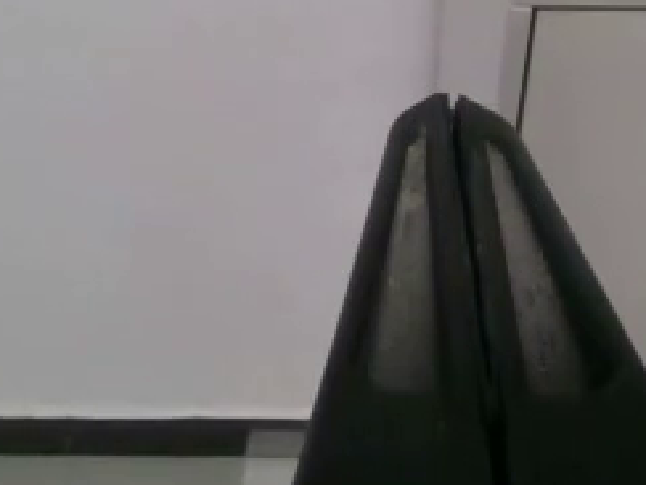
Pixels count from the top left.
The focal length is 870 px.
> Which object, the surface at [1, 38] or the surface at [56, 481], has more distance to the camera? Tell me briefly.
It would be the surface at [56, 481].
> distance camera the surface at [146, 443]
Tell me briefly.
37.0 inches, roughly.
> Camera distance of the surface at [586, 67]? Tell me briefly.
About 11.7 inches.
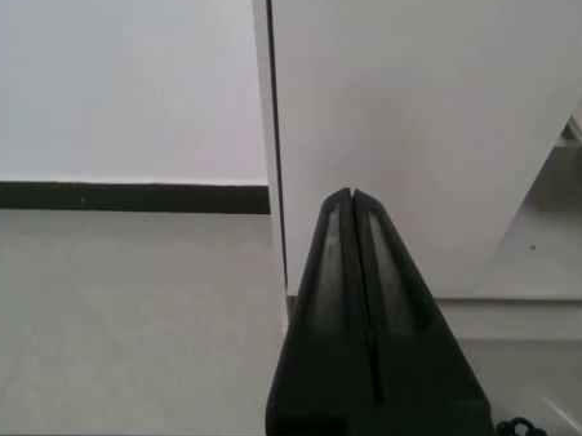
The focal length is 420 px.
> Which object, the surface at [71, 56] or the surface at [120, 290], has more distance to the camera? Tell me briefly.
It would be the surface at [120, 290].
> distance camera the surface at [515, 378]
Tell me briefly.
22.3 inches, roughly.
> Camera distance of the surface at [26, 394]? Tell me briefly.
About 22.6 inches.
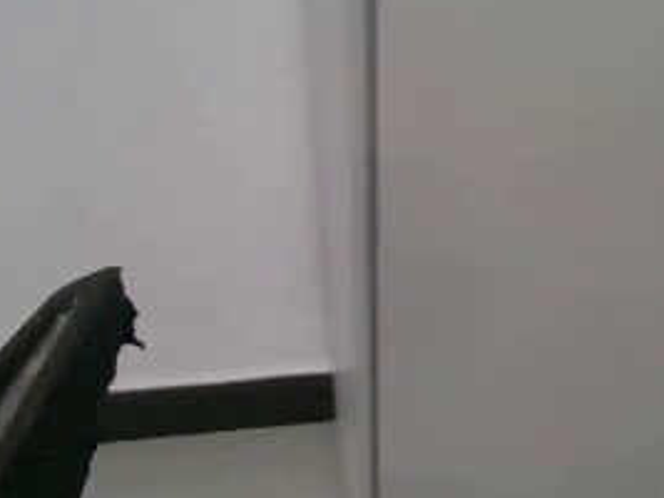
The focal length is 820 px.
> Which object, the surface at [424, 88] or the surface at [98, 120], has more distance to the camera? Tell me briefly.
It would be the surface at [98, 120].
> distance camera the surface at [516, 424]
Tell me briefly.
20.3 inches, roughly.
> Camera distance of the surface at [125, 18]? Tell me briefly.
About 23.5 inches.
